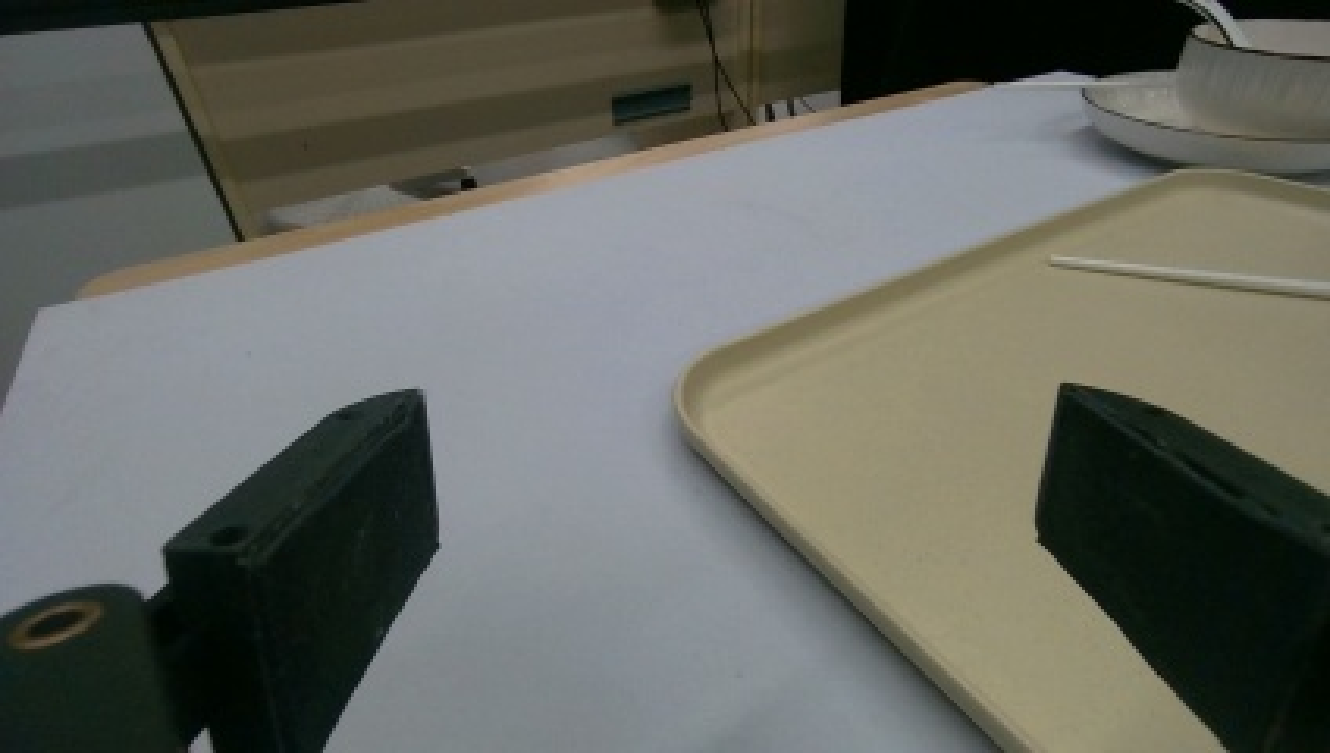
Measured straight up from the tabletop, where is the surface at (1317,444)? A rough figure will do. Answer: 0 centimetres
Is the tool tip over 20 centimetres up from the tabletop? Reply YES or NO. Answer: NO
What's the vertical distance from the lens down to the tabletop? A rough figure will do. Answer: 15 centimetres
